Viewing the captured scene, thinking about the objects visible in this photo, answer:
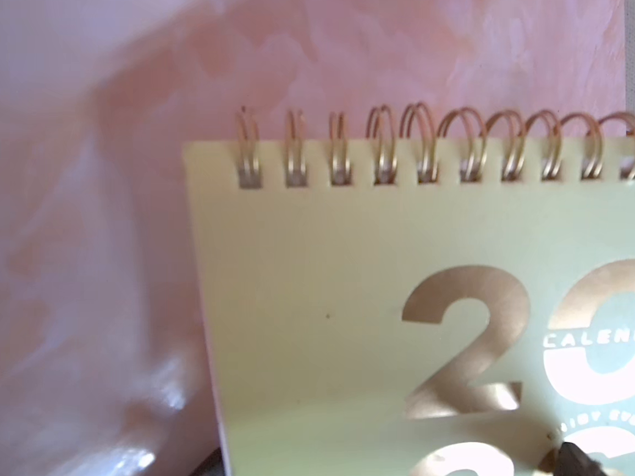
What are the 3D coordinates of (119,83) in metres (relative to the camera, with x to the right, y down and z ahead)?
(-0.037, -0.028, 0.082)

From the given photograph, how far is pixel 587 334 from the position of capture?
72 millimetres

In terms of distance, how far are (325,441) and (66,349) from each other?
5.4cm

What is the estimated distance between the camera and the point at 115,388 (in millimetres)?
89

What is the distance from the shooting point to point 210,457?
0.093 meters

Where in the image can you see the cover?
(354, 302)

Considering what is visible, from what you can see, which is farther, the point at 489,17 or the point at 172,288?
the point at 489,17

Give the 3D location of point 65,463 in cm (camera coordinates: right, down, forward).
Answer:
(-5.0, 4.4, 8.6)

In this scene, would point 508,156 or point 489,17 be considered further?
point 489,17

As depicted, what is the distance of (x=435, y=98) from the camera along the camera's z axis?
0.134 meters

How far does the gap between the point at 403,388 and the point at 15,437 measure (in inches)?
2.93

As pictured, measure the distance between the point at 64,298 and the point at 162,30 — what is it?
53mm

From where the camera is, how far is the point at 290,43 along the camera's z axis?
10.0cm

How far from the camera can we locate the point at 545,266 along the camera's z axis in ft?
0.223

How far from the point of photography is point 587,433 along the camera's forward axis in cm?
8.0

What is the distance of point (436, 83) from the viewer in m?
0.133

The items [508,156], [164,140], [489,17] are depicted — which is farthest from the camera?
[489,17]
